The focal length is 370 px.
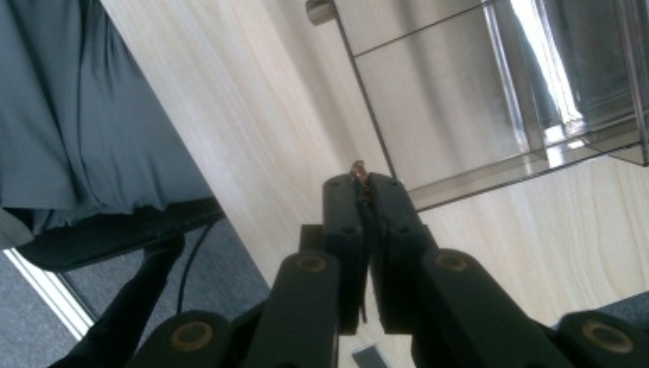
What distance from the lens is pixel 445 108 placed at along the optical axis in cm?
24.2

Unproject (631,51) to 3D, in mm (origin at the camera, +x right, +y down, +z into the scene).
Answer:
(194, -84, 228)

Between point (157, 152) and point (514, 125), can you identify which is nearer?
point (514, 125)

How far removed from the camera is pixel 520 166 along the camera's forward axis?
0.825 feet

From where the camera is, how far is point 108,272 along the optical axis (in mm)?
1022

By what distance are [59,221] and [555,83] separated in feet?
1.50

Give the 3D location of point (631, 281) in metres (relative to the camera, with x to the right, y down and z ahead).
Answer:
(0.233, 0.074, 0.276)

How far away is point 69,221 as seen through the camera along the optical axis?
367 mm

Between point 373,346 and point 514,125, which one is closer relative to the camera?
point 514,125

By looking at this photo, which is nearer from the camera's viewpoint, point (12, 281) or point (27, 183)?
point (27, 183)

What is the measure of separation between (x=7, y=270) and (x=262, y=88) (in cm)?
122.9

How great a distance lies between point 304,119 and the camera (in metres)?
0.25

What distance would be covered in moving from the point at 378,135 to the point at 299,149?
5.5 cm

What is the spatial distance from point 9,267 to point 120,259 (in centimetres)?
34.6

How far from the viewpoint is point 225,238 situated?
3.177ft

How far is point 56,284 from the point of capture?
1040 millimetres

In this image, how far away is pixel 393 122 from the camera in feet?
0.81

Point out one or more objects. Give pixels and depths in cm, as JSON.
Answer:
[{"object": "small latch", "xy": [321, 7], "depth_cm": 14.6}]
